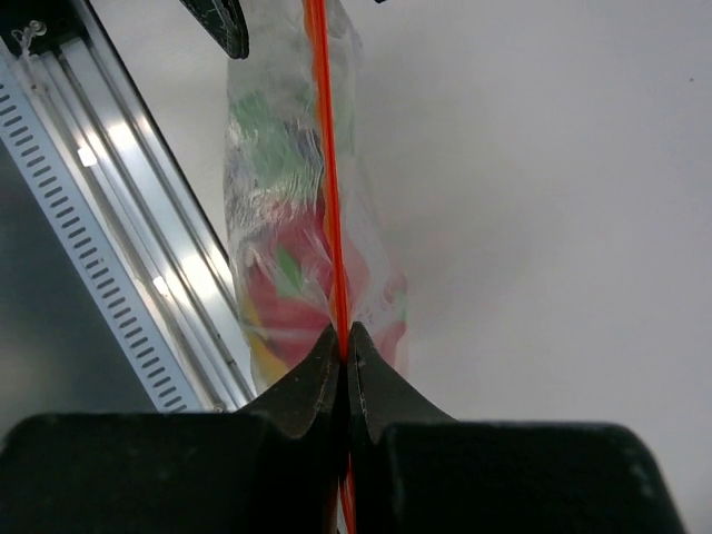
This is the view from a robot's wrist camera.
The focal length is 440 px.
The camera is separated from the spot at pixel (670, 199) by 46 cm.
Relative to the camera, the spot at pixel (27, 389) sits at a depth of 41 cm.
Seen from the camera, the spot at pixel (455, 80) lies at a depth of 44 cm.
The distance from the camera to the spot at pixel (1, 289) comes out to 41 cm.
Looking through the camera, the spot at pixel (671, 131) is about 46 cm away.
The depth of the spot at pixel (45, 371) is 41 cm.
